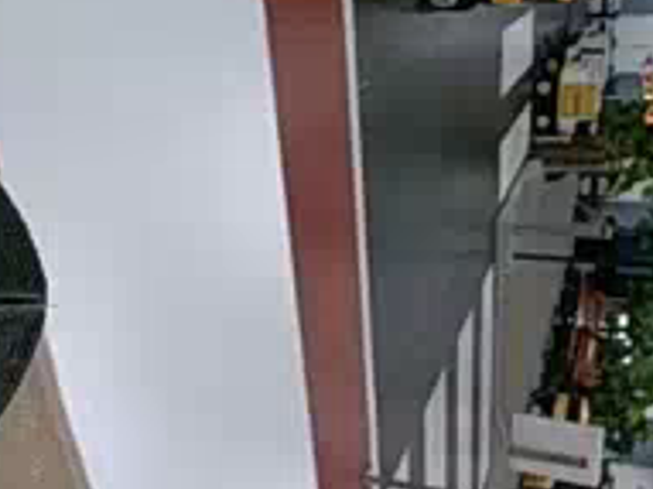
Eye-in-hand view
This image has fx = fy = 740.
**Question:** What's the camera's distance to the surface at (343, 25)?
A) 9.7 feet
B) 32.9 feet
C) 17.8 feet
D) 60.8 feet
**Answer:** A)

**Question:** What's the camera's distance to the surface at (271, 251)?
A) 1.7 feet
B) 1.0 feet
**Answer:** A)

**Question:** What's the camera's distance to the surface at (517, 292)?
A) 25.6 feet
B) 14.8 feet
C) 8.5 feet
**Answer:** A)

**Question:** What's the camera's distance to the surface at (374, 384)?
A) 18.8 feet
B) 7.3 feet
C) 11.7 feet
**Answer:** C)

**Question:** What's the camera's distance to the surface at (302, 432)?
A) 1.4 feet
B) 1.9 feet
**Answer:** B)

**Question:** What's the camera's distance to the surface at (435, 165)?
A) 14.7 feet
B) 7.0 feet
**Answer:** A)

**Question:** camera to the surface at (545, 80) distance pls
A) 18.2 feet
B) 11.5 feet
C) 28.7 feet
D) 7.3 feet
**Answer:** C)

